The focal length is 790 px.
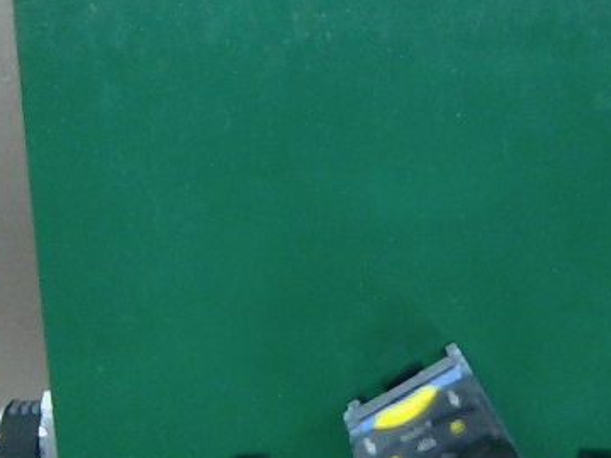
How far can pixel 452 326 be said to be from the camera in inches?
7.22

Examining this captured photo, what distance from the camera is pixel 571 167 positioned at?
17.8cm

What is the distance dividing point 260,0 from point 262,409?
9.3 centimetres

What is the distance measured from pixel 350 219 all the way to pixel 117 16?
0.068 metres

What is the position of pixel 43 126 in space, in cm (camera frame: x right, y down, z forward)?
(-5.7, -2.2, 17.5)

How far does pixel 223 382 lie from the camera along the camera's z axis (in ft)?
0.606

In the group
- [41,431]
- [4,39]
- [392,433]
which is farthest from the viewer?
[4,39]

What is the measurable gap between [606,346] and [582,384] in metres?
0.011

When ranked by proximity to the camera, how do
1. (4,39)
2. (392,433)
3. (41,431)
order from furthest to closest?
1. (4,39)
2. (41,431)
3. (392,433)

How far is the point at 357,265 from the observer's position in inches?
7.15

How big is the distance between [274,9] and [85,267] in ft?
0.233

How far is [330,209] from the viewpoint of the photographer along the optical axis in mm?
180

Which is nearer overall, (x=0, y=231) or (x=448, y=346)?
(x=448, y=346)

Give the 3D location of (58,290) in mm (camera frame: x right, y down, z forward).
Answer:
(-55, 14, 180)

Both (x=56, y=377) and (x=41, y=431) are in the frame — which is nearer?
(x=56, y=377)

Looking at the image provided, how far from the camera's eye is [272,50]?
175 millimetres

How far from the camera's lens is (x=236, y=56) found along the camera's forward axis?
17.5cm

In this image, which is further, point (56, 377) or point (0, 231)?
point (0, 231)

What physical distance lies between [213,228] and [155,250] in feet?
0.045

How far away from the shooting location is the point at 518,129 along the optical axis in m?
0.177

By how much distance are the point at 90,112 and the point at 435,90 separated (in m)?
0.076

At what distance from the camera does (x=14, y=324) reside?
259 millimetres

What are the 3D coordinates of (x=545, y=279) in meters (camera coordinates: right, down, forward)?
(0.056, 0.012, 0.181)
